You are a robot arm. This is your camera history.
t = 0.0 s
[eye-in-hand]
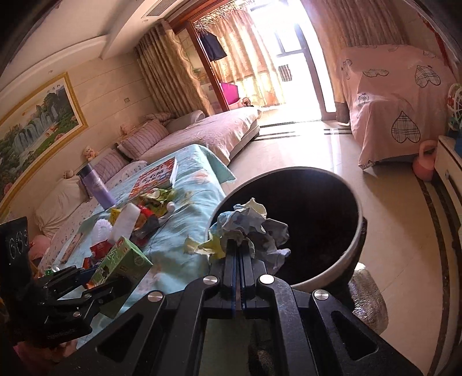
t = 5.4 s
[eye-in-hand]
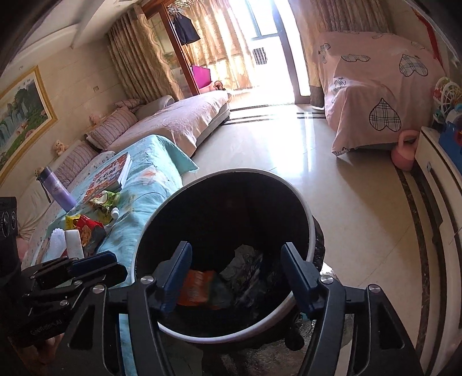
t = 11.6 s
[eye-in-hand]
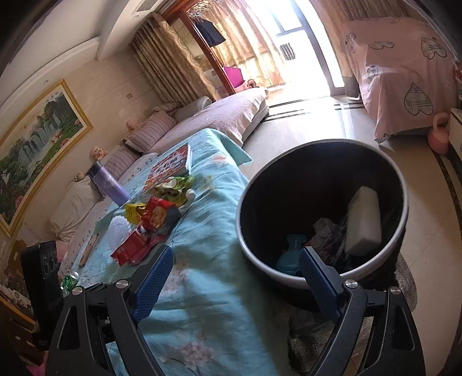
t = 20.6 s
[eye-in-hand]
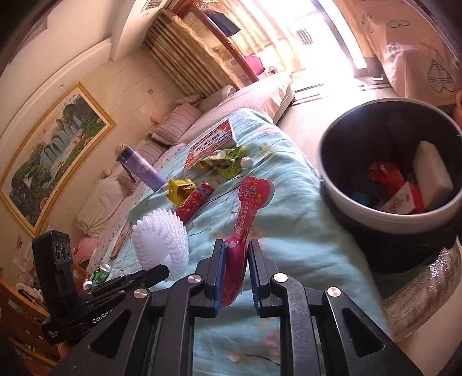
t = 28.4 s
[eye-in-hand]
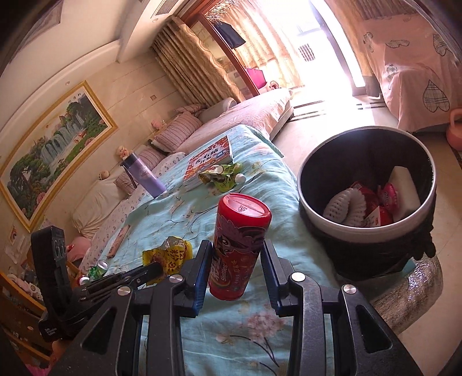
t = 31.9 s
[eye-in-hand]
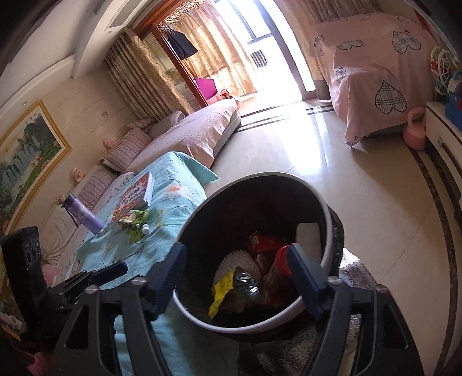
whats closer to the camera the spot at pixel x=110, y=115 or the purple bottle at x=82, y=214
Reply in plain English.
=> The purple bottle at x=82, y=214 is closest.
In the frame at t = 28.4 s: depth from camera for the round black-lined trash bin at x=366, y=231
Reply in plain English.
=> 13 cm or so.
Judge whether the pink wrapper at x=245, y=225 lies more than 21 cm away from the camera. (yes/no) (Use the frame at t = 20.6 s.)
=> no
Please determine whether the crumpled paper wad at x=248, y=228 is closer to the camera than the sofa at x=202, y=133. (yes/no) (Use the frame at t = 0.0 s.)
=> yes
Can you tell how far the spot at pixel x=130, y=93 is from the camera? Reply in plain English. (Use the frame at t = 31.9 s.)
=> It's about 218 cm away.
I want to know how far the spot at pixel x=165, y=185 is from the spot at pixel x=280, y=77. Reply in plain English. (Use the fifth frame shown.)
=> Best guess: 350 cm.
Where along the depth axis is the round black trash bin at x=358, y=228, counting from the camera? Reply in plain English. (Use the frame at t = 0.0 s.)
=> About 14 cm from the camera.
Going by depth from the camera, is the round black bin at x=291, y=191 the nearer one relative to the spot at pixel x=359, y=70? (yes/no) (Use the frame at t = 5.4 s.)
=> yes
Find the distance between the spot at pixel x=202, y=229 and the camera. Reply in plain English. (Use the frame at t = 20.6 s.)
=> About 28 cm from the camera.
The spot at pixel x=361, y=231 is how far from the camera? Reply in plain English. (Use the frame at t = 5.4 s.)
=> About 58 cm from the camera.
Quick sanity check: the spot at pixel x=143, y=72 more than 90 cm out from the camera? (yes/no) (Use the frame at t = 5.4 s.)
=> yes
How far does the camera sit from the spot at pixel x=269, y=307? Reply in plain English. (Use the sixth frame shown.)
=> Estimated at 19 cm.
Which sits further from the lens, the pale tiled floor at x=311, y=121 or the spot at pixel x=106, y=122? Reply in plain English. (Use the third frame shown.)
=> The spot at pixel x=106, y=122 is further.
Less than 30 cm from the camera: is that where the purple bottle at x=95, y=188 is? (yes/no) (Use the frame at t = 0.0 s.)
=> no
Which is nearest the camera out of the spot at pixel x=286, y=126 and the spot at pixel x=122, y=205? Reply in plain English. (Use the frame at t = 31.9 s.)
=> That's the spot at pixel x=122, y=205.
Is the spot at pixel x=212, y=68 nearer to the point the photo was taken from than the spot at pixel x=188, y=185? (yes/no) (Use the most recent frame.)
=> no
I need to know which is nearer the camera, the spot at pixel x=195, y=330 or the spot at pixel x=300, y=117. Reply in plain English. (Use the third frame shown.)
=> The nearer one is the spot at pixel x=195, y=330.
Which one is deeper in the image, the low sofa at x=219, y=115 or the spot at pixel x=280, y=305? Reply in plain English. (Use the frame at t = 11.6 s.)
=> I think the low sofa at x=219, y=115.
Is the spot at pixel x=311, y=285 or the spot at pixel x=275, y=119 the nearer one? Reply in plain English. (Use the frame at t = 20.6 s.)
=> The spot at pixel x=311, y=285 is closer to the camera.
